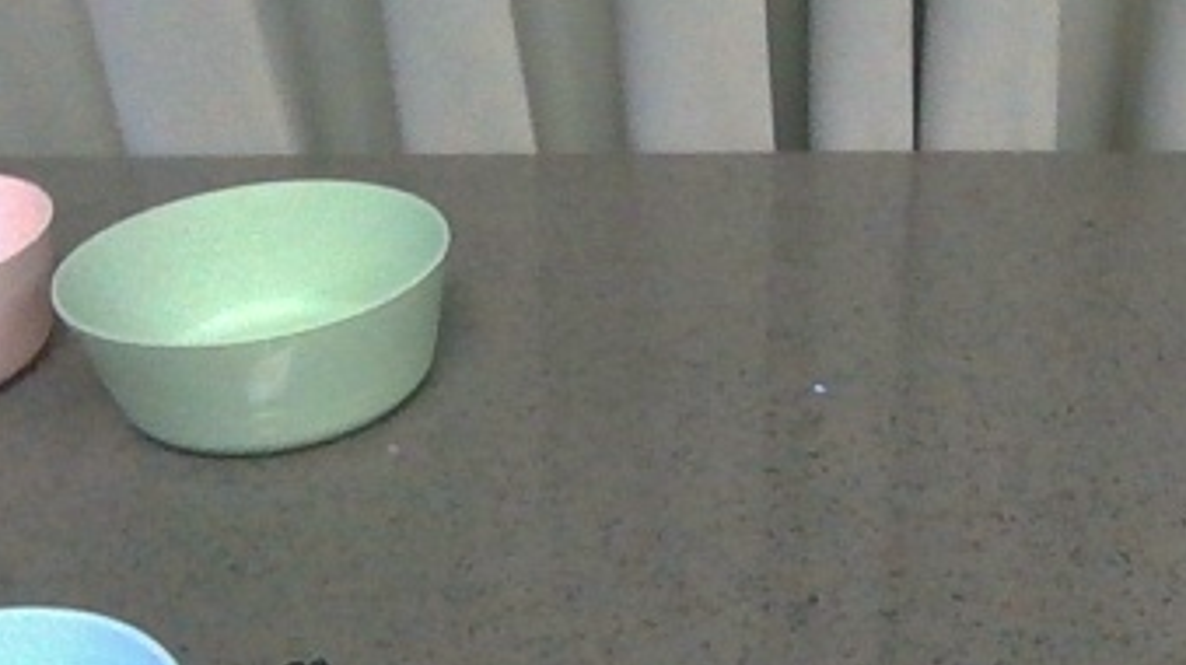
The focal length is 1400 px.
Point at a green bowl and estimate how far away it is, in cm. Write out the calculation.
Location: (299, 362)
Edges: (84, 343), (437, 293)
Size in pixels = √((437 - 84)² + (343 - 293)²) = 357 px
Real size ≈ 10.0 cm
Distance from the camera = focal length × real size / size in pixels = 1400 × 10.0 / 357 = 39.2 cm
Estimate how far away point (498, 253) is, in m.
0.545
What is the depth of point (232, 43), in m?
0.621
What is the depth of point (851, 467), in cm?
41.0
